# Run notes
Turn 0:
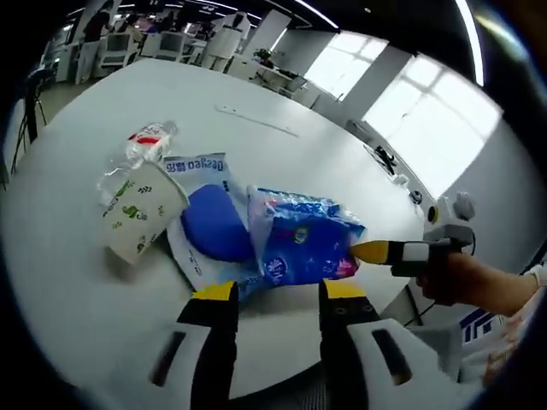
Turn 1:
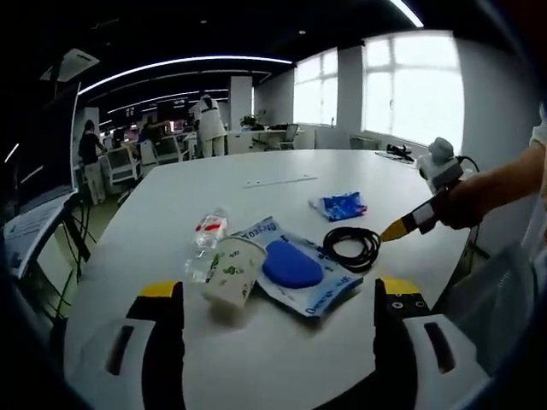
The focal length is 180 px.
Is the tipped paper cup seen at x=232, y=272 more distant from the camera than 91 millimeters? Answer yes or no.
yes
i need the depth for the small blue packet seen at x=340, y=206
443 millimeters
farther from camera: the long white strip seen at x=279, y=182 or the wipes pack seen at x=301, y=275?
the long white strip
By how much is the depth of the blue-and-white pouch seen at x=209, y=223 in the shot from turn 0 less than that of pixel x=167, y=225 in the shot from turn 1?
167 millimeters
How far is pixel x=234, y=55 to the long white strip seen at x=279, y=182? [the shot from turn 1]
4288 millimeters
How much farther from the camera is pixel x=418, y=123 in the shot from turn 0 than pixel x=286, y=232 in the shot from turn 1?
1440 millimeters
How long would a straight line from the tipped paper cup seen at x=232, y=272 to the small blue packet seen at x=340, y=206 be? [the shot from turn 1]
338 millimeters
